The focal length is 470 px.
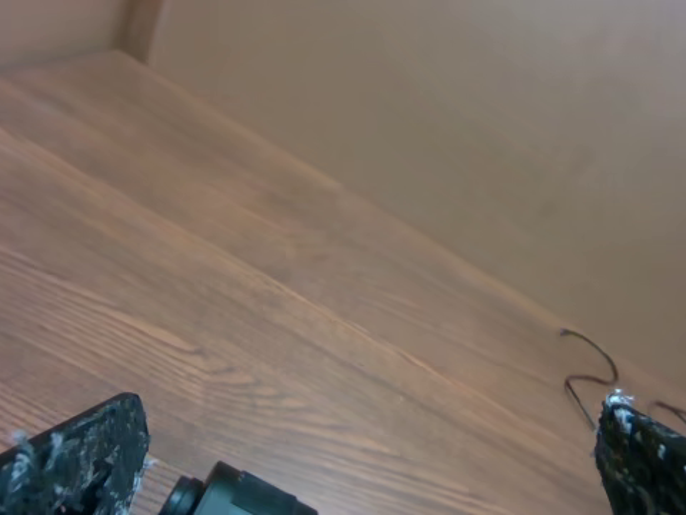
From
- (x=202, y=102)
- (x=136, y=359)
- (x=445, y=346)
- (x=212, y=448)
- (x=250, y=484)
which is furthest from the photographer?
(x=202, y=102)

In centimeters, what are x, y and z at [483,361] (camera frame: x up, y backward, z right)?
(-16.7, -73.4, 22.8)

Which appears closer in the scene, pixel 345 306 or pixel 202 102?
pixel 345 306

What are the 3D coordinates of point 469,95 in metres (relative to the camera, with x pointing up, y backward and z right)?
(0.293, -0.824, 0.230)

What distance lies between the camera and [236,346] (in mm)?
529

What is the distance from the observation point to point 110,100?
2.544 ft

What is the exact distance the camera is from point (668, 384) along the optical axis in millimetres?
1010

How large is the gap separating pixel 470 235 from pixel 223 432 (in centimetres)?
66.8

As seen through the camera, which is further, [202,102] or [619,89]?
[202,102]

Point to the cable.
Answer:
(615,372)

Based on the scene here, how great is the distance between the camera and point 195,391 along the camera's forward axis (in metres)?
0.466

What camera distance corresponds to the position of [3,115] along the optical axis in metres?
0.632

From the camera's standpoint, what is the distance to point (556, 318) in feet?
3.203

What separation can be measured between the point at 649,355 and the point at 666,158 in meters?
0.466

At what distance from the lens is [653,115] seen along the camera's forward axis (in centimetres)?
76.9

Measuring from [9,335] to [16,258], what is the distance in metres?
0.096

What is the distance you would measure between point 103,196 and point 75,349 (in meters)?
0.235

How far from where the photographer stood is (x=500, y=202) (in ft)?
2.976
